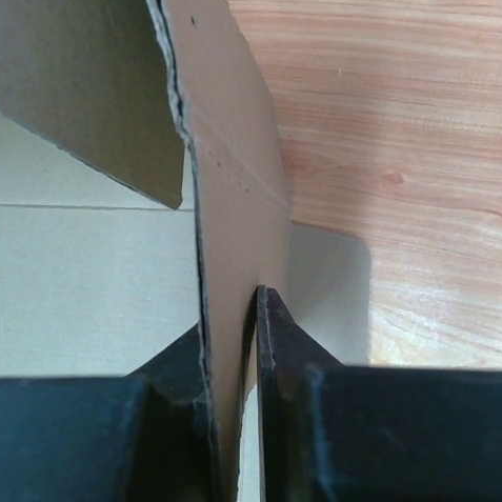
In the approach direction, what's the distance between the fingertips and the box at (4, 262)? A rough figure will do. Roughly 8 centimeters.
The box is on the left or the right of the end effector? Should be left.
